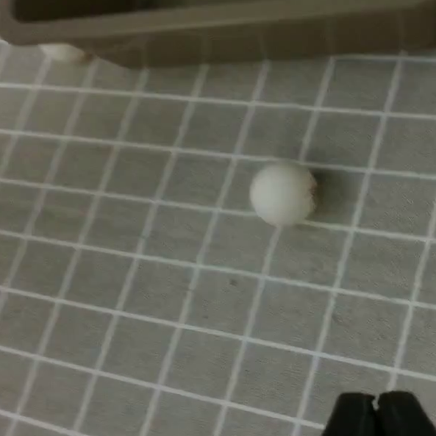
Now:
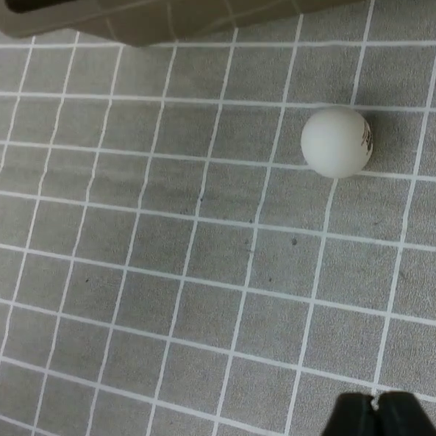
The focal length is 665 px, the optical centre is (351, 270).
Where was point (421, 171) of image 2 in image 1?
[359, 224]
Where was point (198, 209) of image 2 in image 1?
[141, 248]
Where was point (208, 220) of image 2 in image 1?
[149, 259]
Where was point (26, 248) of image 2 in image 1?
out of view
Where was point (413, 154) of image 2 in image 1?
[353, 209]
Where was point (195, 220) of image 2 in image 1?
[136, 257]
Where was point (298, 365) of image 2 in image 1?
[225, 400]
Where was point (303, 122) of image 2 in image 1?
[253, 173]
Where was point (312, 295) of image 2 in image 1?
[246, 334]
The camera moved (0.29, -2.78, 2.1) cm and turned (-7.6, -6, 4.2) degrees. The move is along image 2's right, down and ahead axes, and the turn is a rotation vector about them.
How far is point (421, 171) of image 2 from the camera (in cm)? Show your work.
In image 1: (359, 224)
Lens distortion: small
With the camera's turn undone = (359, 224) rotated by (7.6, 6, -4.2) degrees = (423, 130)
Disparity in y = 130 - 171 = -41 px
Pixels from centre = 130 - 270 = -140 px
Depth = (focal length · move down - pixels from centre · move ahead) / disparity = (665 · (-2.78) - (-140) · 2.1) / (-41) = (-1848.7 - (-294)) / (-41) = -1554.7 / (-41) = 37.9 cm
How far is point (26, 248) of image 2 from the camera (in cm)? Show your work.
In image 1: out of view, so can't triangulate
Depth by eye ≈ 50.4 cm
